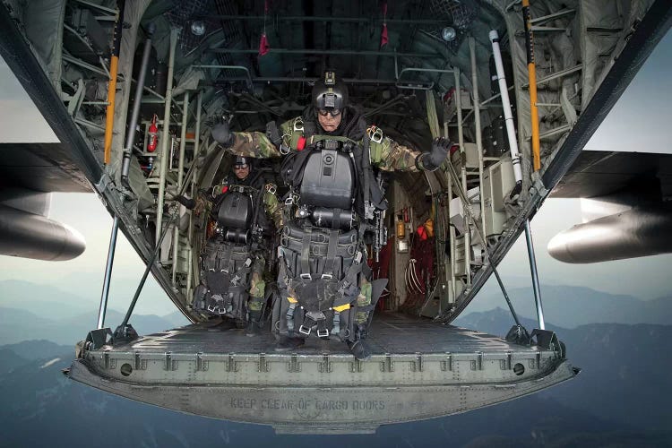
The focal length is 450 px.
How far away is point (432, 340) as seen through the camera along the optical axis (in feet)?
15.3

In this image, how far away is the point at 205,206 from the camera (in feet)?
24.7

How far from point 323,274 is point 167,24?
4.26 m

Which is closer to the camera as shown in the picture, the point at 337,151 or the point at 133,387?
the point at 133,387

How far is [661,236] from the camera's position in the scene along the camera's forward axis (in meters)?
9.16

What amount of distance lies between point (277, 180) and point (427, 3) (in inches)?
175

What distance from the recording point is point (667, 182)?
8.82m

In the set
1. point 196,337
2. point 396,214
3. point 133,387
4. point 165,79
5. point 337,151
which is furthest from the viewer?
point 396,214

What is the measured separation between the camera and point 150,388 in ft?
11.7

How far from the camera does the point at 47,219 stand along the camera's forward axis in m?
10.7

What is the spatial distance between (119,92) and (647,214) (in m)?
10.4

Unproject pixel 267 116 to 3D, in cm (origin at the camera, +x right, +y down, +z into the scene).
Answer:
(-137, -214, 896)

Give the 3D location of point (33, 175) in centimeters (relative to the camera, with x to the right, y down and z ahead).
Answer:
(-618, -100, 919)

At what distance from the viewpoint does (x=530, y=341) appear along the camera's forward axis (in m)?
4.11

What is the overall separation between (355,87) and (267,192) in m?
3.41

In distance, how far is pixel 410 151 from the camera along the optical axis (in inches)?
177

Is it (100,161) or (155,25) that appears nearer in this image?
(100,161)

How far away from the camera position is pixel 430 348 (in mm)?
4078

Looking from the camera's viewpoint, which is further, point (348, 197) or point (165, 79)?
point (165, 79)

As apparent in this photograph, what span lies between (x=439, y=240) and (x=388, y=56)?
3205 mm

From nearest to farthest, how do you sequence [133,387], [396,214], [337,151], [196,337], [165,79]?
[133,387]
[337,151]
[196,337]
[165,79]
[396,214]

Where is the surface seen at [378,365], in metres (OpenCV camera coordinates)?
(0.35, 1.17, 3.72)

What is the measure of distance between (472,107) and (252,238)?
3597 millimetres
